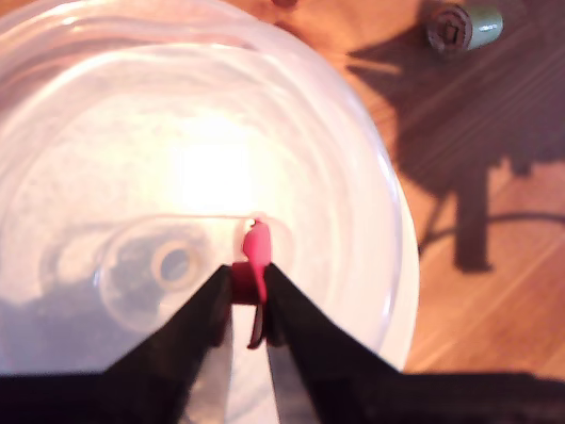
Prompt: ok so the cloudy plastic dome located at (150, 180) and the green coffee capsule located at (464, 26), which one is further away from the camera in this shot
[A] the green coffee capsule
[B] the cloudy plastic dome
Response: [A]

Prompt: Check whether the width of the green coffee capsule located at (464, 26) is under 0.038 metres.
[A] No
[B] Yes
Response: [B]

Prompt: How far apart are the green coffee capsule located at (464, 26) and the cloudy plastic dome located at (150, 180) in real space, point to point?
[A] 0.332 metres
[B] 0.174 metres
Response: [B]

